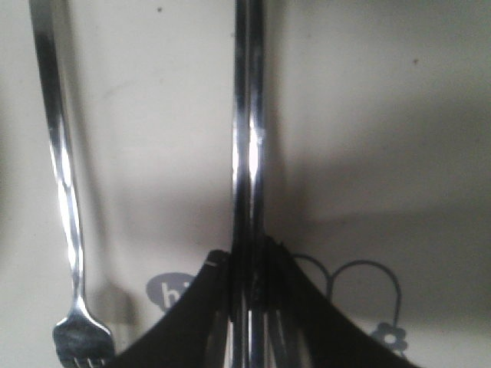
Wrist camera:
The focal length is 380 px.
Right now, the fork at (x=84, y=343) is 67 millimetres from the gripper tips.
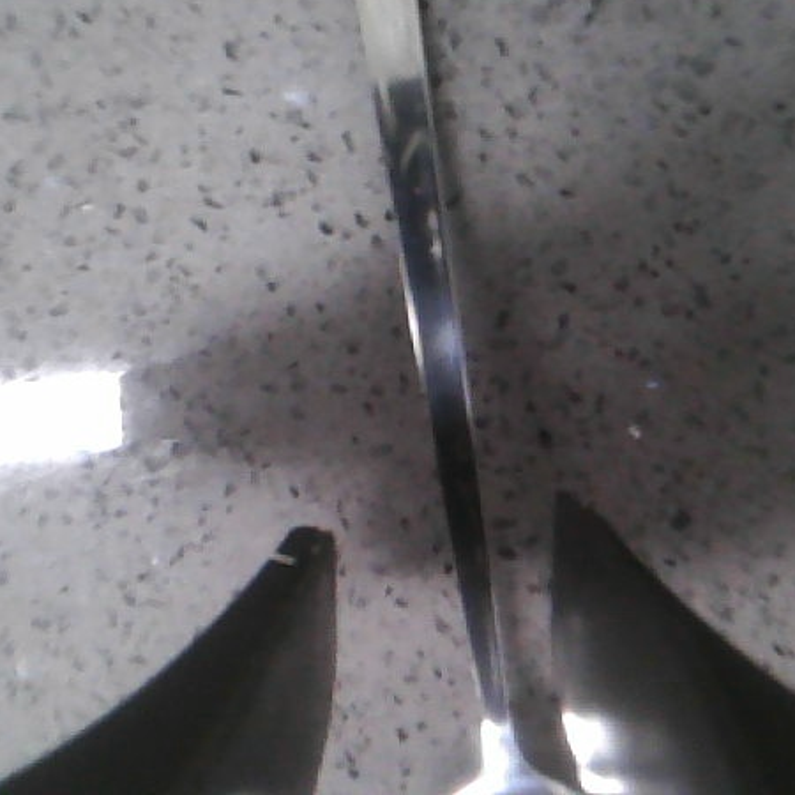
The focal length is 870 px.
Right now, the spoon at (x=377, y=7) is 82 millimetres from the gripper tips.
